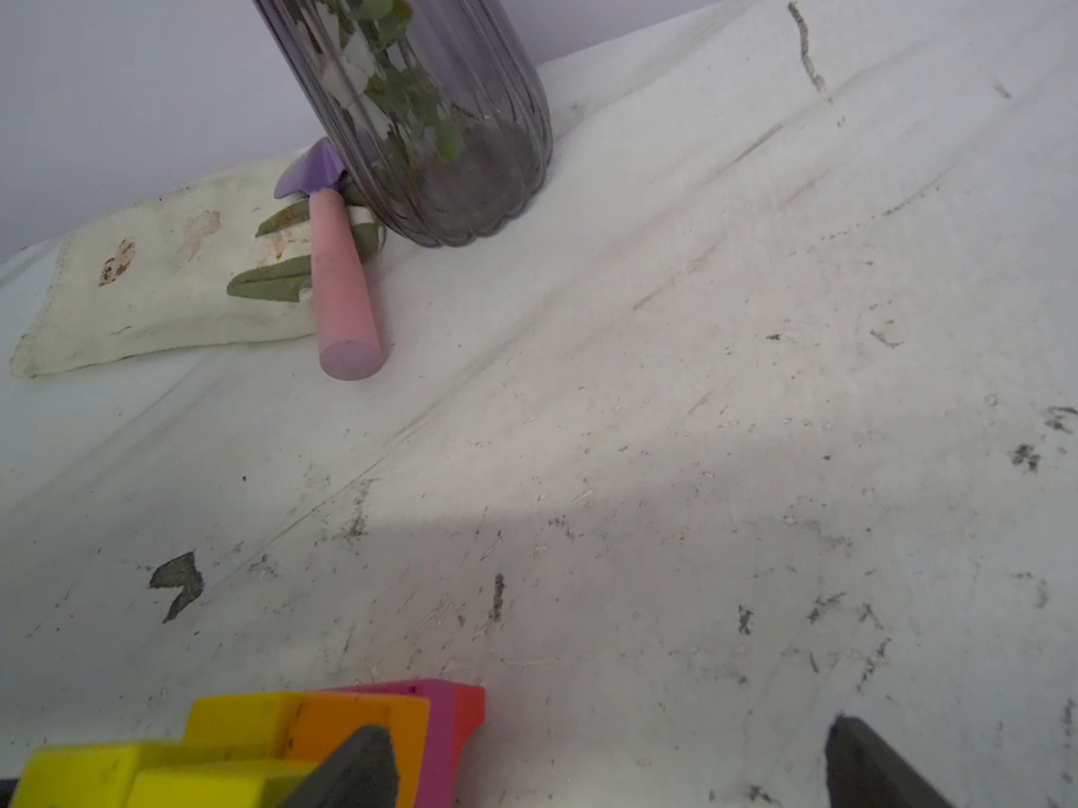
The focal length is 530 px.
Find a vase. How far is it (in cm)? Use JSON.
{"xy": [415, 74], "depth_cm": 20.5}
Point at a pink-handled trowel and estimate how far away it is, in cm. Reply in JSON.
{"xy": [352, 358], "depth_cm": 23.6}
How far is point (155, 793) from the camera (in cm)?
9.3
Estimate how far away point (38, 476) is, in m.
0.288
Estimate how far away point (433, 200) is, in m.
0.243
